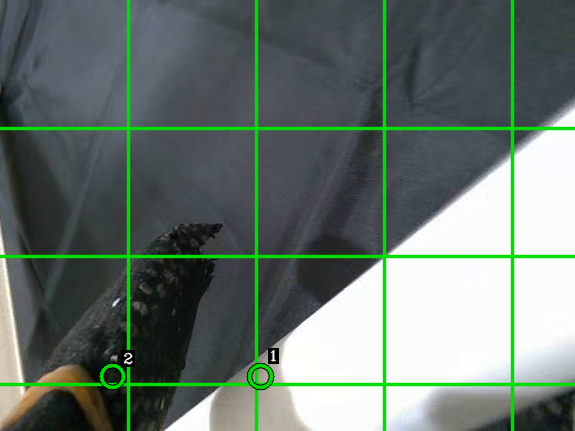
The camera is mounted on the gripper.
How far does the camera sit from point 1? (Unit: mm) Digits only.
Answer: 74
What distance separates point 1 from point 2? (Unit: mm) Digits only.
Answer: 29
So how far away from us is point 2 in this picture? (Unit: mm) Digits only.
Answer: 56
